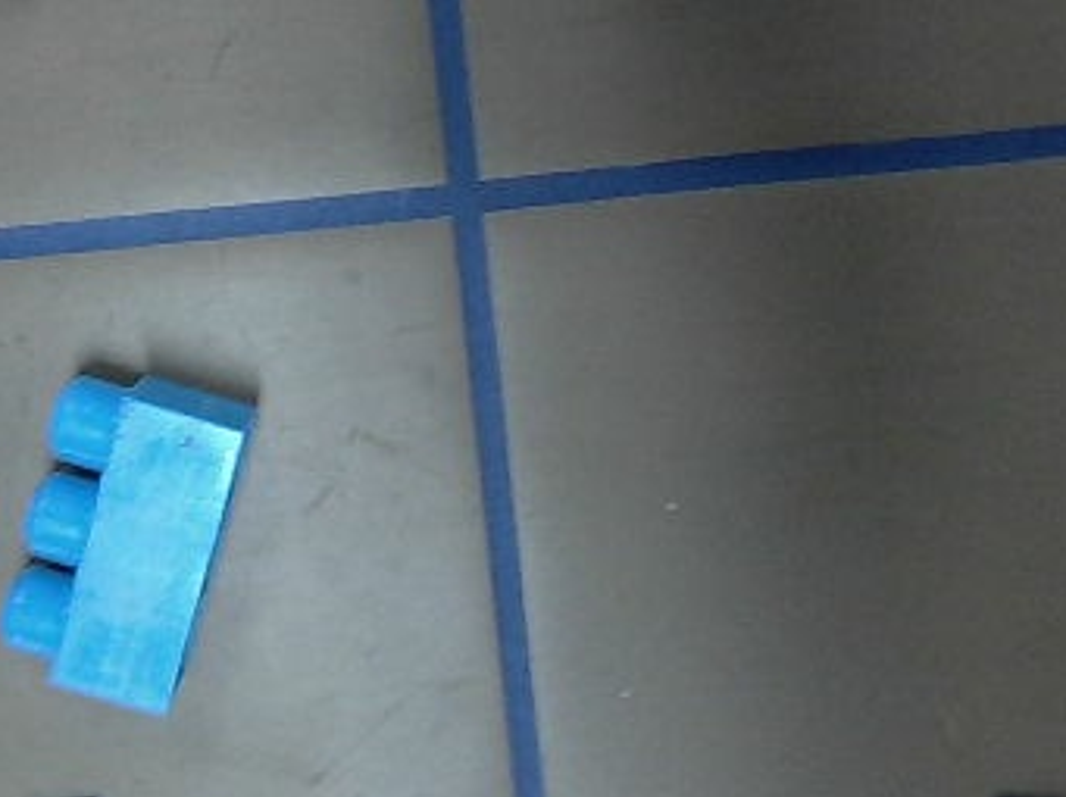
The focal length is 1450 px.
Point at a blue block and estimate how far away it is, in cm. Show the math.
Location: (126, 523)
Endpoints: (75, 692), (164, 382)
Size in the image = √((164 - 75)² + (692 - 382)²) = 323 px
True size ≈ 9.8 cm
Distance = focal length · true size / size in the image = 1450 · 9.8 / 323 = 44.0 cm
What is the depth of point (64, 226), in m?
0.451
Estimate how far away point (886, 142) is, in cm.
44.9
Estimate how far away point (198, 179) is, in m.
0.450
